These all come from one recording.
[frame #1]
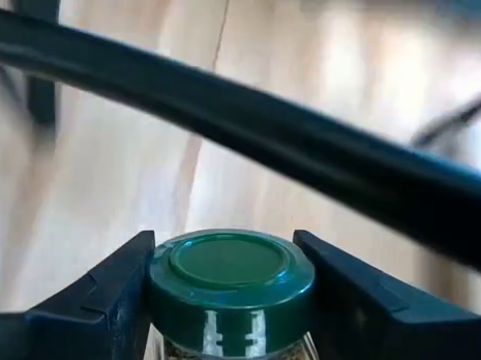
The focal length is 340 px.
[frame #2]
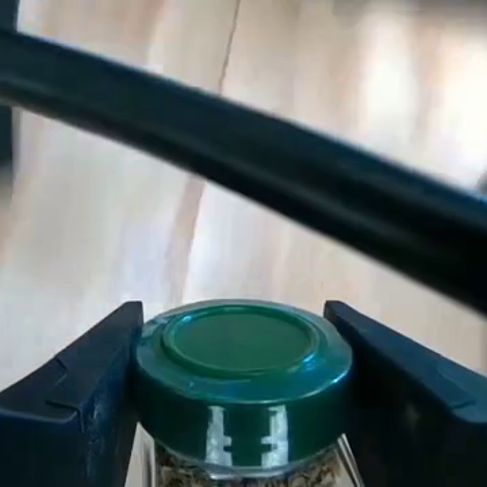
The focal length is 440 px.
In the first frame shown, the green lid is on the left.
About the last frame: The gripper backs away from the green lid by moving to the right.
